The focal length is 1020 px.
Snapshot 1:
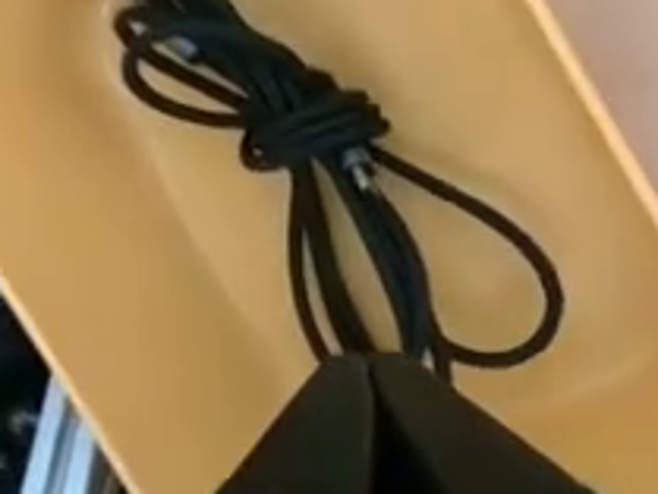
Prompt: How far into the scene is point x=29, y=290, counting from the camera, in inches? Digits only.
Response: 9.7

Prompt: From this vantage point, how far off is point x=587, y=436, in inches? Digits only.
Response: 10.8

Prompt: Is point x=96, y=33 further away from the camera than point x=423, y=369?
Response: yes

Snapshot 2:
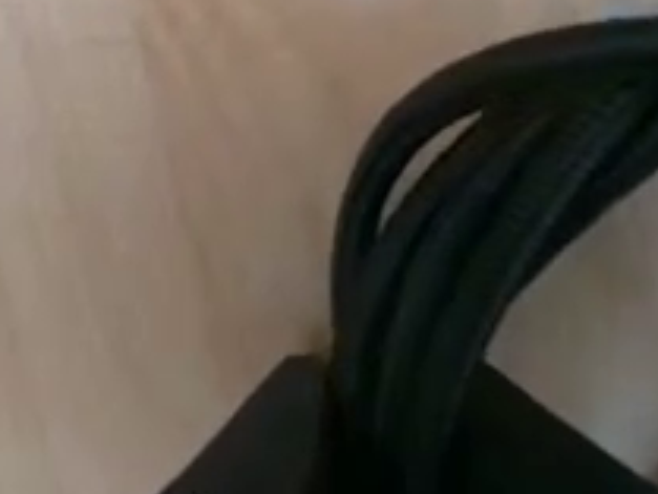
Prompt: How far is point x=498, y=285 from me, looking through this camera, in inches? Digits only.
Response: 3.4

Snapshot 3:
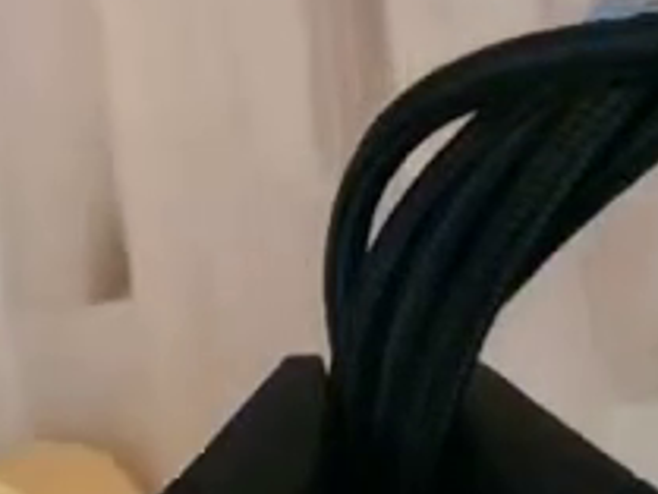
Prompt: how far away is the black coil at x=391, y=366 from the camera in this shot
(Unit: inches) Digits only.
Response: 3.6

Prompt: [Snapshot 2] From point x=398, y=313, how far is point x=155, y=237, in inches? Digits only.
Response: 1.2

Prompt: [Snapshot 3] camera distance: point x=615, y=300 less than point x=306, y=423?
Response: no

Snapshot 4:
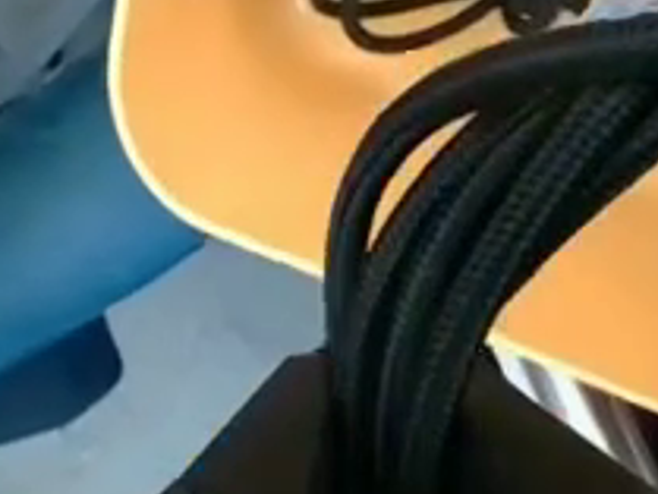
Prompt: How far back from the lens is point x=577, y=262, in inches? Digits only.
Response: 9.9

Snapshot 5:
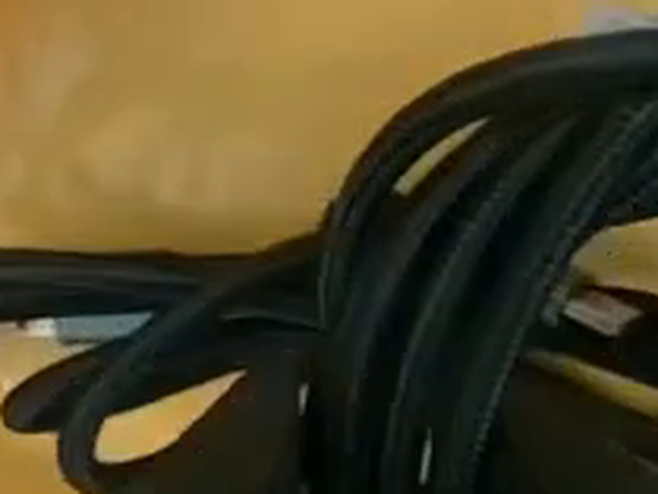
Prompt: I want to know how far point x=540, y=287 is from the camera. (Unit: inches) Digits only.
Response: 3.5

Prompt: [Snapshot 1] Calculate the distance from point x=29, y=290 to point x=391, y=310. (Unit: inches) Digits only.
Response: 3.7

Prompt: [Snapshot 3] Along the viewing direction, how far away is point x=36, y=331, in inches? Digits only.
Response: 13.4

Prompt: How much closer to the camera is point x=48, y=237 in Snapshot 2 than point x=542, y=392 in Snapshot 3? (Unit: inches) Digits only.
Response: 7.8

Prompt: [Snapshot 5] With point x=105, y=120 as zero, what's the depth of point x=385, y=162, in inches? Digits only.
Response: -2.3

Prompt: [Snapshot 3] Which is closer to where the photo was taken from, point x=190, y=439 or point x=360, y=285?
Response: point x=360, y=285

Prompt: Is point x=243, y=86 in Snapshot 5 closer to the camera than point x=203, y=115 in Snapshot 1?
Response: yes

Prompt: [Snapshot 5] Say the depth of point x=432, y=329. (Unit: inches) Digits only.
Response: 3.5

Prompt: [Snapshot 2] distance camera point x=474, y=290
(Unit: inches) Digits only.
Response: 3.4

